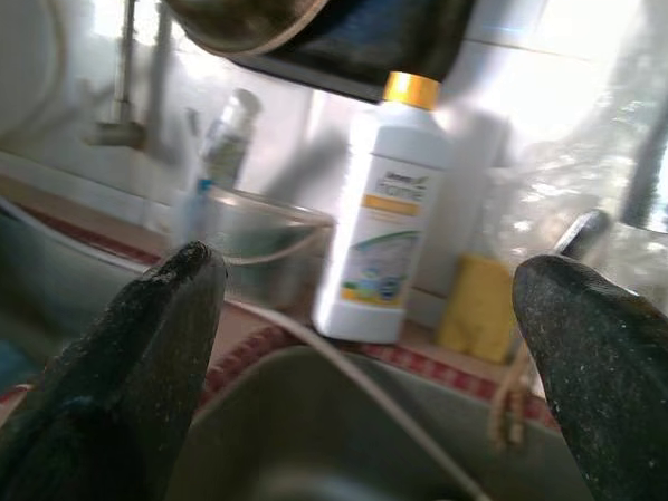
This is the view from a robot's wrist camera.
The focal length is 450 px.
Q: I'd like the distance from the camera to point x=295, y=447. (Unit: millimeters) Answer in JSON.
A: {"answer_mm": 405}
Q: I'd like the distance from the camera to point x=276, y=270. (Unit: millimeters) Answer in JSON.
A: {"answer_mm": 381}
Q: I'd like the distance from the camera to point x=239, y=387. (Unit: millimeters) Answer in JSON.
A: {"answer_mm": 324}
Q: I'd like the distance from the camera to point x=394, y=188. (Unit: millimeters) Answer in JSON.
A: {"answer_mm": 346}
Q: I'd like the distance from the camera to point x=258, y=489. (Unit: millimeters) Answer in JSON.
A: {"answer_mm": 388}
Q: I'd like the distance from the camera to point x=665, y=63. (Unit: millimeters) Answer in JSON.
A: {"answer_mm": 261}
